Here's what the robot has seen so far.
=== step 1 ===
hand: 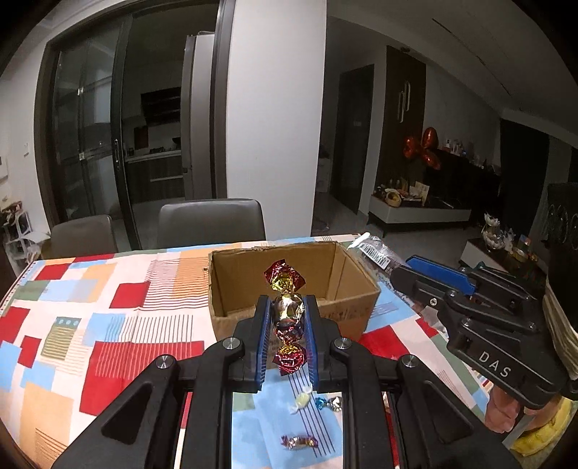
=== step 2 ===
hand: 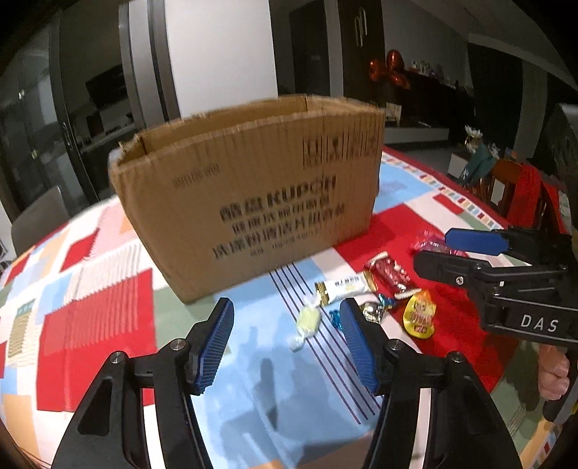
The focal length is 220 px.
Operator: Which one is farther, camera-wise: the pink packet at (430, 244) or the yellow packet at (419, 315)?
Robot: the pink packet
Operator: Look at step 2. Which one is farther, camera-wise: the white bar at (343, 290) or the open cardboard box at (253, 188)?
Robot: the white bar
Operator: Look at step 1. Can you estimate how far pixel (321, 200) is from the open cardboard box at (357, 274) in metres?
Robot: 3.11 m
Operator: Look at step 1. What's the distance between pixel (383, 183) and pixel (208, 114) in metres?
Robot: 2.12 m
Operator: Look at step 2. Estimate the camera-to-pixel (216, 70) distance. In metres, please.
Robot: 0.89 m
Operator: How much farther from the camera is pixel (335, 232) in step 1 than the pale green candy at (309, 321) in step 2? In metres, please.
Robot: 2.22 m
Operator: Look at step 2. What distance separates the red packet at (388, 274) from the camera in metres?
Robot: 0.20 m
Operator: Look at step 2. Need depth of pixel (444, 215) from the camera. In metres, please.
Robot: 0.28 m
